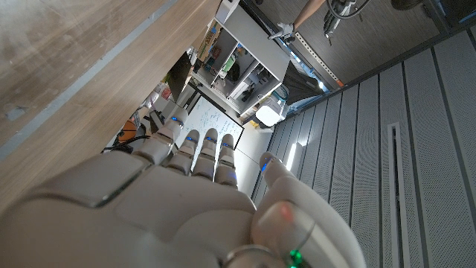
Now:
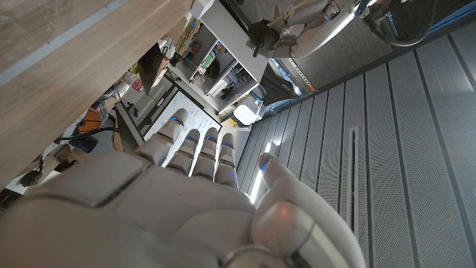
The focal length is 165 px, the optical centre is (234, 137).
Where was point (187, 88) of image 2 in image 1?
[208, 93]
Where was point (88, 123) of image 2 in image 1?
[126, 132]
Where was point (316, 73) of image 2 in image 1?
[344, 66]
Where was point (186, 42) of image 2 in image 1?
[207, 48]
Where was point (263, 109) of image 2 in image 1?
[286, 108]
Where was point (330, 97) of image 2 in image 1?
[362, 91]
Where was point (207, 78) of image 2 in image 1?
[227, 81]
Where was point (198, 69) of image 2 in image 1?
[219, 73]
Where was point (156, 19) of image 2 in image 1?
[187, 27]
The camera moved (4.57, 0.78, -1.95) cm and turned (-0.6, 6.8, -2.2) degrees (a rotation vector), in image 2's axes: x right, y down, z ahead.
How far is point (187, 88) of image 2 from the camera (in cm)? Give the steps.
In image 1: (208, 93)
Lens distortion: small
With the camera's turn undone = (208, 93) rotated by (0.6, -6.8, 2.2) degrees = (189, 89)
Disparity in x = 189 - 187 = 2 px, too small to triangulate
Depth by eye ≈ 249.1 cm
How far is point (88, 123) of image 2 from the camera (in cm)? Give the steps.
In image 1: (126, 132)
Lens distortion: small
With the camera's turn undone = (126, 132) rotated by (0.6, -6.8, 2.2) degrees = (96, 125)
Disparity in x = 96 - 88 = 8 px, too small to triangulate
Depth by eye ≈ 66.6 cm
